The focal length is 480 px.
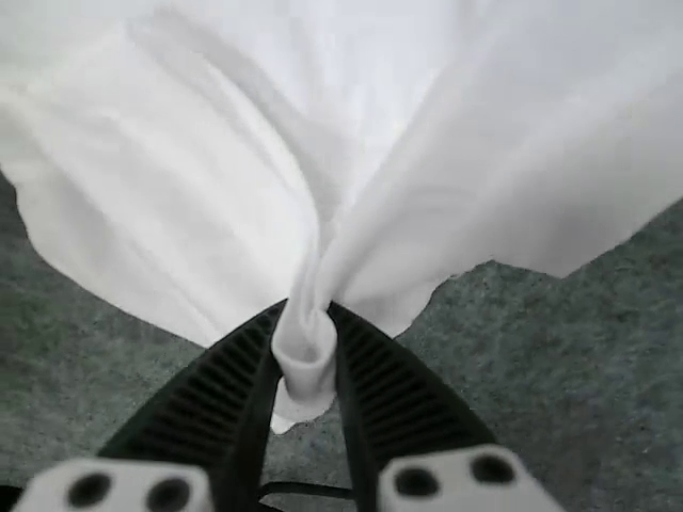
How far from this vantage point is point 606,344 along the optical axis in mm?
172

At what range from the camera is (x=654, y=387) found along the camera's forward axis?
0.181 metres

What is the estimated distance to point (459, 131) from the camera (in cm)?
13.5

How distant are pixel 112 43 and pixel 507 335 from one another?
0.508 feet

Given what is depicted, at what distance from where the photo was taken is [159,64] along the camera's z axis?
0.132 metres

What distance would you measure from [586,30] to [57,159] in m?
0.151

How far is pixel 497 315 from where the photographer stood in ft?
0.555

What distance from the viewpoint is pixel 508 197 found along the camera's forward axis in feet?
0.466

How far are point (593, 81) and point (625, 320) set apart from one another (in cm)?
8.4

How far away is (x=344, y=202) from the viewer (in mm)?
142

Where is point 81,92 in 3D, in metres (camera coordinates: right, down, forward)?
(-0.071, -0.044, 0.137)

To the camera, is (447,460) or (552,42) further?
(552,42)

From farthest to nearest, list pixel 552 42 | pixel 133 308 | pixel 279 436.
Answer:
pixel 279 436 → pixel 133 308 → pixel 552 42

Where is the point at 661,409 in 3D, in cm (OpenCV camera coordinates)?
(12.6, 6.2, 18.7)

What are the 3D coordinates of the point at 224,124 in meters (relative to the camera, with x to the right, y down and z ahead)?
(-0.031, -0.035, 0.137)

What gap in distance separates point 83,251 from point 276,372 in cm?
8.7

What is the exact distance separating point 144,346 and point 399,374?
125 mm

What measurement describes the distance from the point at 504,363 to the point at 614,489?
9.6 centimetres

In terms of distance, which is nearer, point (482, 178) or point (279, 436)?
point (482, 178)

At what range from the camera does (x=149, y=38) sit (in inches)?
5.11

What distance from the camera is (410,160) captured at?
0.450ft

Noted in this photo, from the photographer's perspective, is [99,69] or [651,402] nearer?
[99,69]

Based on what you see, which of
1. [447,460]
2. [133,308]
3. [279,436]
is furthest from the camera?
[279,436]
